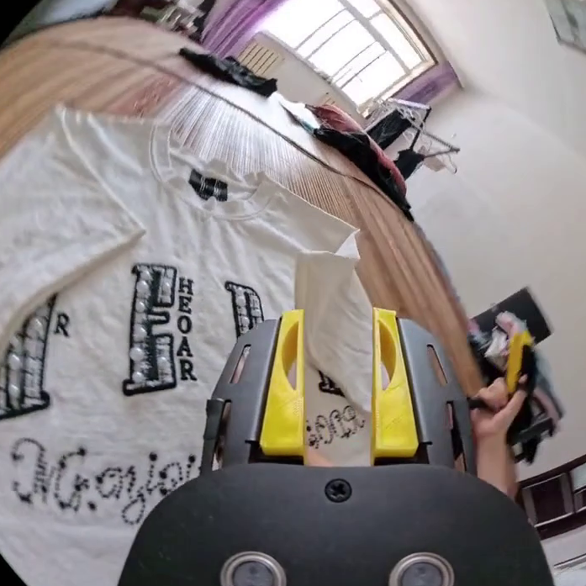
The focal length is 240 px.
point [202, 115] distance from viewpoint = 24.9 inches
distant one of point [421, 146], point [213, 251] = Point [421, 146]
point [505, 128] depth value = 117.7 inches
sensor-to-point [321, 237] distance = 26.0 inches
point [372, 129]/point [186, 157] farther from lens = Point [372, 129]
